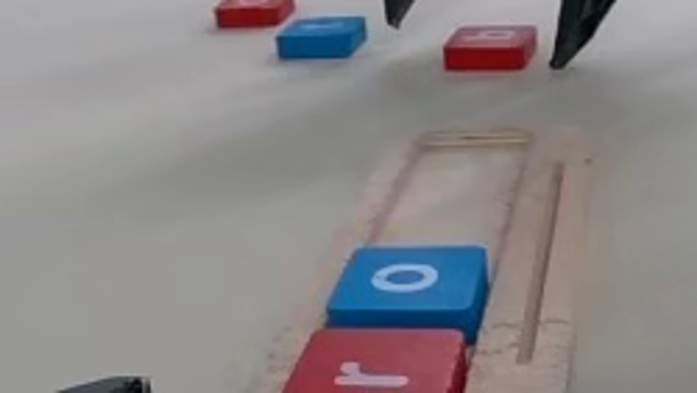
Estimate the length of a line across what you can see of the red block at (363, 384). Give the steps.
Physical span ≈ 3.2 cm
Opposite edges: (288, 384), (464, 384)
Span in pixels = 464 − 288 = 176 px
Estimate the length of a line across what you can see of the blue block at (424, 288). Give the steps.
Physical span ≈ 3.1 cm
Opposite edges: (341, 280), (486, 295)
Span in pixels = √((486 − 341)² + (295 − 280)²) = 146 px
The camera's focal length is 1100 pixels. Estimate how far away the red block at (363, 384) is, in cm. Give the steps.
Depth = focal length × physical span ÷ span in pixels = 1100 × 3.2 ÷ 176 = 20.0 cm
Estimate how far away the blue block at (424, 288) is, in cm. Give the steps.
Depth = focal length × physical span ÷ span in pixels = 1100 × 3.1 ÷ 146 = 23.4 cm
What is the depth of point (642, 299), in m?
0.24
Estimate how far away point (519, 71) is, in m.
0.39
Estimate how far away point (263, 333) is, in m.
0.24
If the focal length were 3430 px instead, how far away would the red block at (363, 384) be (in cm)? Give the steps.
Depth = focal length × physical span ÷ span in pixels = 3430 × 3.2 ÷ 176 = 62.4 cm
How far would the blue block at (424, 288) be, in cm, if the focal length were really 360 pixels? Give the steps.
Depth = focal length × physical span ÷ span in pixels = 360 × 3.1 ÷ 146 = 7.6 cm
